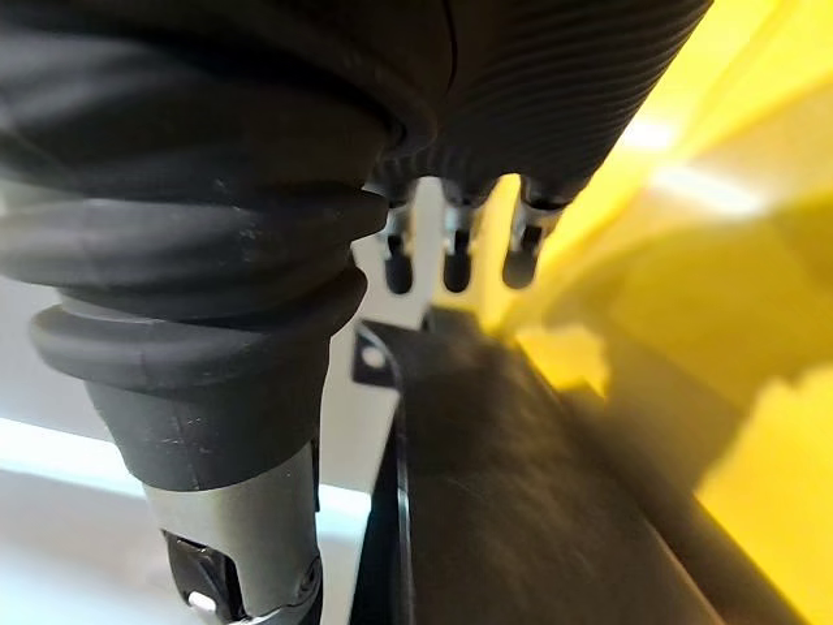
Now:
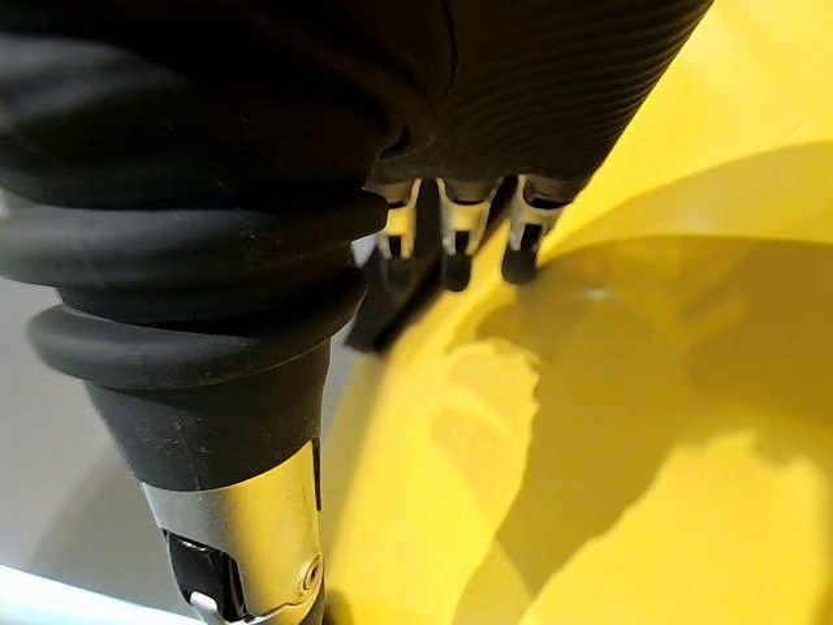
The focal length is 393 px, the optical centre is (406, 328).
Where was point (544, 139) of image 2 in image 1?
on the gripper
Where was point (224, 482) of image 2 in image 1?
on the gripper
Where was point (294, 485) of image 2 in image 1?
on the gripper
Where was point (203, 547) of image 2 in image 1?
on the gripper
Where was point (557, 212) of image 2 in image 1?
on the gripper
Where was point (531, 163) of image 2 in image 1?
on the gripper
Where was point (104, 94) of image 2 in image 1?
on the gripper
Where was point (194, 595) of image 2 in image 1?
on the gripper
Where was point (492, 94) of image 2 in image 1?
on the gripper
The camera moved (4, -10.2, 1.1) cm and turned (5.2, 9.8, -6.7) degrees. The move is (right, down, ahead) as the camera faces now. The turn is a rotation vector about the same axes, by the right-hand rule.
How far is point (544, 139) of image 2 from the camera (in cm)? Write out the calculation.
Match in image 1: it moves with the camera, so can't triangulate
Depth by eye ≈ 7.7 cm
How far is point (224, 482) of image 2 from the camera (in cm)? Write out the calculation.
Match in image 1: it moves with the camera, so can't triangulate
Depth by eye ≈ 7.0 cm
